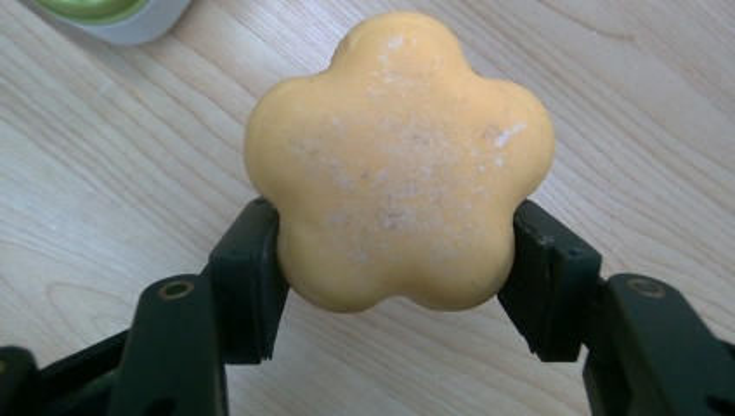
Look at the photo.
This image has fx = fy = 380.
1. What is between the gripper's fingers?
A yellow-orange, flower-shaped object is between the fingers.
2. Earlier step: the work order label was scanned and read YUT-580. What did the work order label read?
The work order label read YUT-580.
3. Estimate, in the real 3D scene, the distance from the yellow soap at (397, 163) to the spot at pixel (63, 47).
14.8 cm
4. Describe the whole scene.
Two black gripper fingers hold a smooth yellow-orange object with five rounded lobes and pale speckles on its top. Below it is a light surface with a wood grain. Part of a green and white object shows in the top left corner.
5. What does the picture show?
A black two-fingered gripper is holding a yellow-orange, flower-shaped object above a wood-grain surface.
6. Is the yellow soap at (397, 163) less than 10 cm from the camera? Yes or no?
yes
